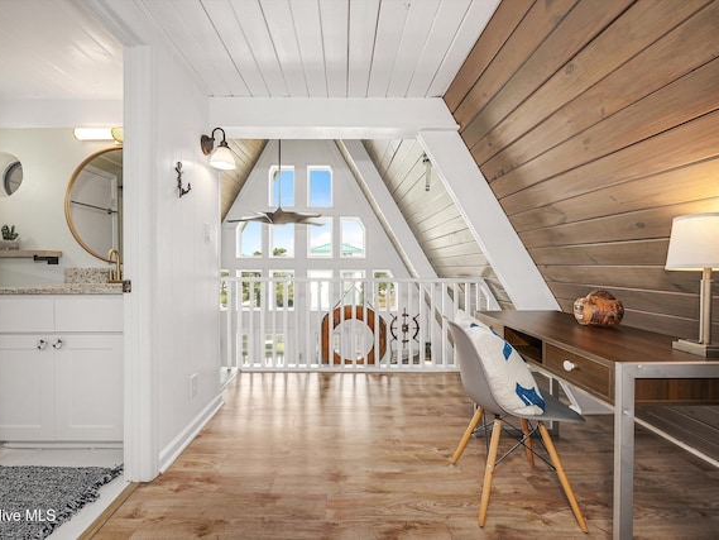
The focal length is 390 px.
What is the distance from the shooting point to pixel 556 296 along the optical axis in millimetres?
2678

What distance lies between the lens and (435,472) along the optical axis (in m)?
1.87

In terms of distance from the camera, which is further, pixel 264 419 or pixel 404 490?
pixel 264 419

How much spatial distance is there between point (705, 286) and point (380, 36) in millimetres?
1655

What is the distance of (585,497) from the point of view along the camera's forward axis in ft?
5.61

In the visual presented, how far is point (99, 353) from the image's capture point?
193 cm

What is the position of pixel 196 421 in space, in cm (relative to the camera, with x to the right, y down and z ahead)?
(-96, 89, 227)

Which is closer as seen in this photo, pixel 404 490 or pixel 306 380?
pixel 404 490

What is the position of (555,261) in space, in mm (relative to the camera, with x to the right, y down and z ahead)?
(1180, -54, 2432)

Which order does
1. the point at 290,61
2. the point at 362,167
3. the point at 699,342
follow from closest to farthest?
the point at 699,342 < the point at 290,61 < the point at 362,167

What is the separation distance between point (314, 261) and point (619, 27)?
6143 millimetres

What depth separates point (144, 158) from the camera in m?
1.72

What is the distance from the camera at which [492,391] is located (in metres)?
1.56

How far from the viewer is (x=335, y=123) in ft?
8.37

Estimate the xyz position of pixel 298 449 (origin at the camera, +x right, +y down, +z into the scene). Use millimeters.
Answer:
(-326, 953, 2083)

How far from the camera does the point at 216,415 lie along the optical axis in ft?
8.31

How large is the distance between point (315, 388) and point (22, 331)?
188 centimetres

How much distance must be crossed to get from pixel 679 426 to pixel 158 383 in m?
2.64

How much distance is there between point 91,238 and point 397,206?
11.5ft

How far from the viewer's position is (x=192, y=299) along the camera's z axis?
2247 millimetres

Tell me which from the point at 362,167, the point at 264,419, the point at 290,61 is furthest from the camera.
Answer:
the point at 362,167

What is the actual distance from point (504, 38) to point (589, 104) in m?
0.47

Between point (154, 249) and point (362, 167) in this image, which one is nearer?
point (154, 249)
